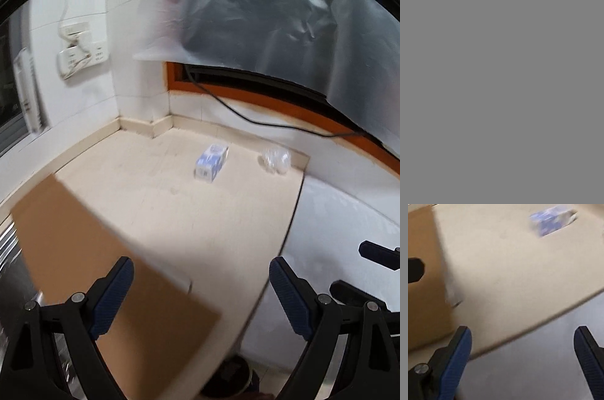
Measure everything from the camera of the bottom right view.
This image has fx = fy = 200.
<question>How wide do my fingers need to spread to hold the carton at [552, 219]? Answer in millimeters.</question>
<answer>49 millimeters</answer>
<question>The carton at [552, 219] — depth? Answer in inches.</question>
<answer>15.0 inches</answer>
